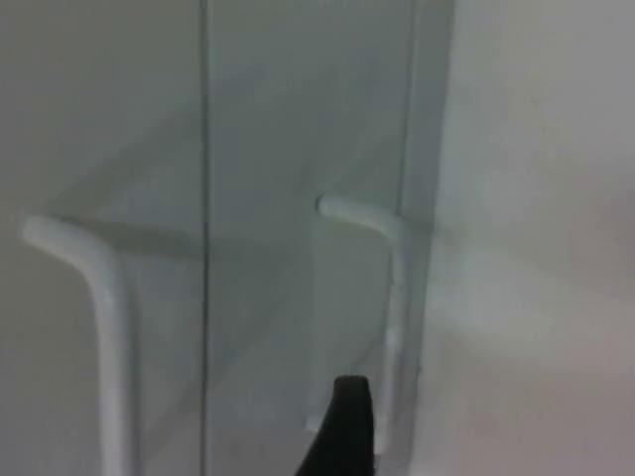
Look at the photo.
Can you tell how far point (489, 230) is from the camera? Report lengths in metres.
0.199 metres.
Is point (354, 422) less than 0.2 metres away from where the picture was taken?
Yes.
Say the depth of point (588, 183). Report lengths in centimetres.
17.7 centimetres.
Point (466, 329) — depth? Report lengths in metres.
0.208 metres.
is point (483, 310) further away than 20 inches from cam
No.
